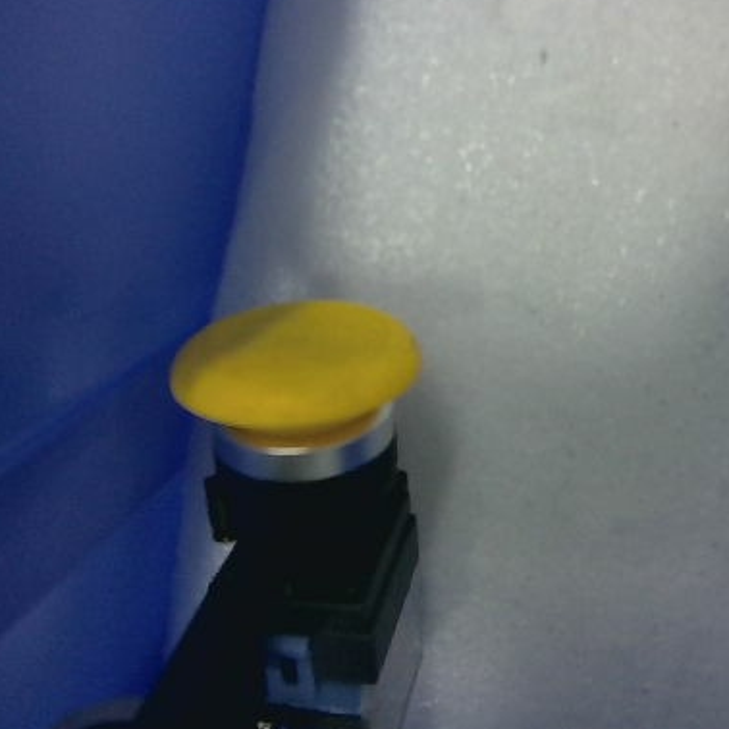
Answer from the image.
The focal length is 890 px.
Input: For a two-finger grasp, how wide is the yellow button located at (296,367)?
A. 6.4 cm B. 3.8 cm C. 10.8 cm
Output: B
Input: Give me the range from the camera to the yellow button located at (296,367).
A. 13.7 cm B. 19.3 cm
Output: A
